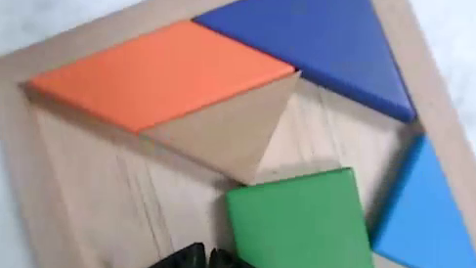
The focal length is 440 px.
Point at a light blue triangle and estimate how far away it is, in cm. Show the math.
Position in the image: (433, 221)
Edge pixels: (378, 253), (462, 218)
Apparent size = √((462 - 378)² + (253 - 218)²) = 91 px
Physical size ≈ 2.8 cm
Distance from the camera = focal length · physical size / apparent size = 440 · 2.8 / 91 = 13.5 cm
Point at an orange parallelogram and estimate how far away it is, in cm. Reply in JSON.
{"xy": [161, 70], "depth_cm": 13.7}
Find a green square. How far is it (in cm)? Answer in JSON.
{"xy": [300, 236], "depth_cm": 13.5}
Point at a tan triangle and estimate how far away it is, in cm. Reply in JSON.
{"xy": [223, 132], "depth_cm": 13.7}
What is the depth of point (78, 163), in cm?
14.6
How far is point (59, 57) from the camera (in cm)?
14.0
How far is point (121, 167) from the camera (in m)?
0.146
